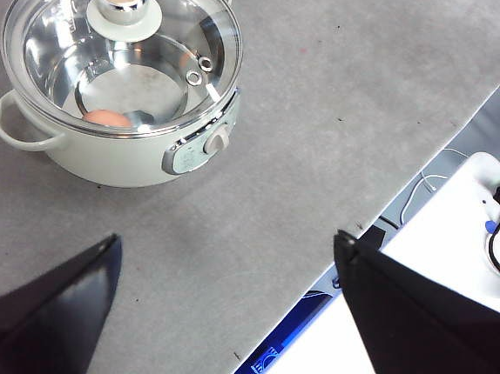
Estimate how much forward motion is left before the fingertips draw level with the egg at (108, 117). Measure in m. Leave out the unit.
0.295
do i go right to grab the egg at (108, 117)? (yes/no)
no
Teleop question: on the wrist feed, do I drive up or down to aim at the lid at (137, 22)?
up
If we only count the gripper's forward direction, how far is the lid at (137, 22) from the fingertips in m? Leave out the unit.
0.275
Should the TCP slide left or right to align with the lid at (137, 22)?
left
